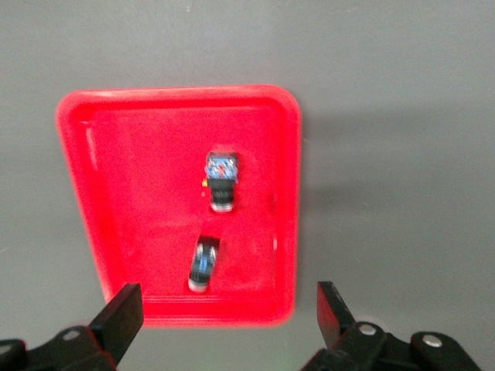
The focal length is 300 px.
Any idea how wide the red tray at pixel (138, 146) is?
Approx. 26.0 centimeters

